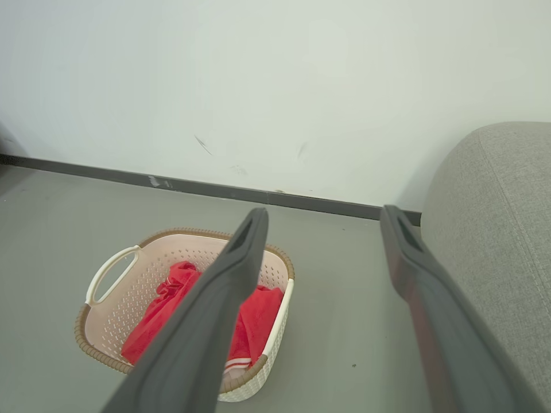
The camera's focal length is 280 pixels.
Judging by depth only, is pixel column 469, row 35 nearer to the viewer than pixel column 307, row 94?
yes
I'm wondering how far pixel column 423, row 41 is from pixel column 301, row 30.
approx. 19.7 cm
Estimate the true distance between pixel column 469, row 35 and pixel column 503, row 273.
approx. 35.7 cm
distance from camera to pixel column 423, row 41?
approx. 40.9 cm
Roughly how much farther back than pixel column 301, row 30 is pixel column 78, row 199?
approx. 42.6 cm
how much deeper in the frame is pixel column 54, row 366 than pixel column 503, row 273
approx. 29.0 cm
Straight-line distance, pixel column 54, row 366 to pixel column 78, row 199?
approx. 50.3 cm
